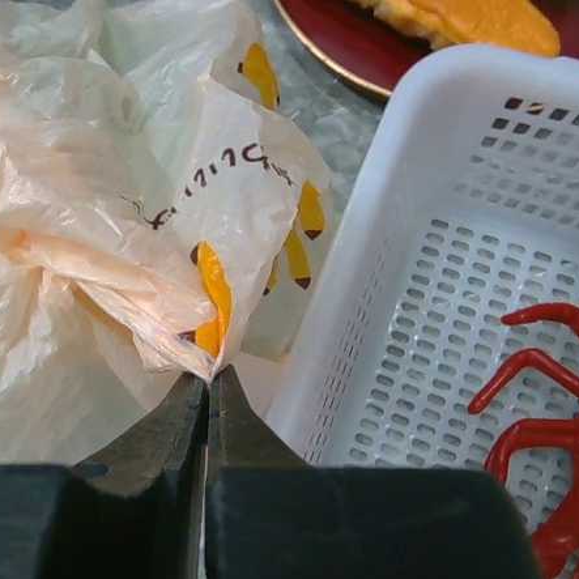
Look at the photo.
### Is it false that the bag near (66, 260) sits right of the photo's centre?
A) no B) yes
B

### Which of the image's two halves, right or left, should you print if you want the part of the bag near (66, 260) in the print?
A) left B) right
A

